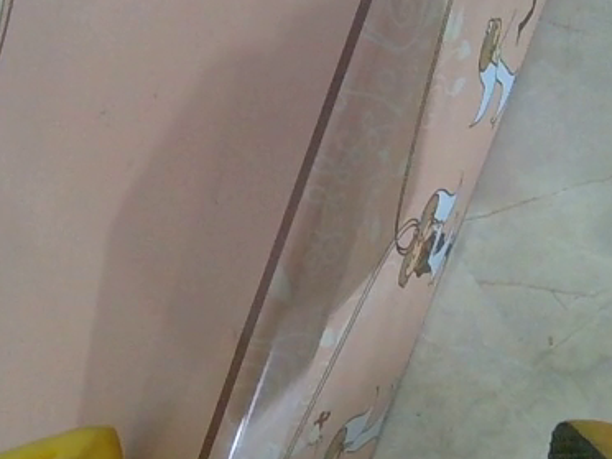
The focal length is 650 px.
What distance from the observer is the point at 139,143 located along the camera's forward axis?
0.096 meters

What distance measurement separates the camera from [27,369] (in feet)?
0.348

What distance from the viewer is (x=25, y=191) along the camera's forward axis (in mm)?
107

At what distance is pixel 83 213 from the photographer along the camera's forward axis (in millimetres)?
101

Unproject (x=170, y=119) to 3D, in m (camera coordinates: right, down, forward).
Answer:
(-0.019, -0.016, 0.093)

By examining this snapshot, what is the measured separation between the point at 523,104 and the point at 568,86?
11 mm

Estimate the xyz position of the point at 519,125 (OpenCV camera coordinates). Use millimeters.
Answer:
(51, -25, 153)

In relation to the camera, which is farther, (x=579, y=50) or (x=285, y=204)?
(x=579, y=50)

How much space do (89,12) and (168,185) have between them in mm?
32

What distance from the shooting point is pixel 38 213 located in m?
0.106

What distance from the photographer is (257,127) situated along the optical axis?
0.086 m

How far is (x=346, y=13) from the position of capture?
0.080 m

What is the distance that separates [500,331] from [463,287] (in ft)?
0.046

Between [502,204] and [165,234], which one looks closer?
[165,234]

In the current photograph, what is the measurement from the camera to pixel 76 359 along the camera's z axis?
10.1cm

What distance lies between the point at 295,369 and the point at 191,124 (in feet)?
0.125

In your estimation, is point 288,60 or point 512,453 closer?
point 288,60

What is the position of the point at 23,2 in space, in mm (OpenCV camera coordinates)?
(-47, -38, 109)

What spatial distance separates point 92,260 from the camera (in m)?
0.100

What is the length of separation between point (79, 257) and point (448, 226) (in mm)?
80

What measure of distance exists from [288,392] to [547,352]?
0.267ft
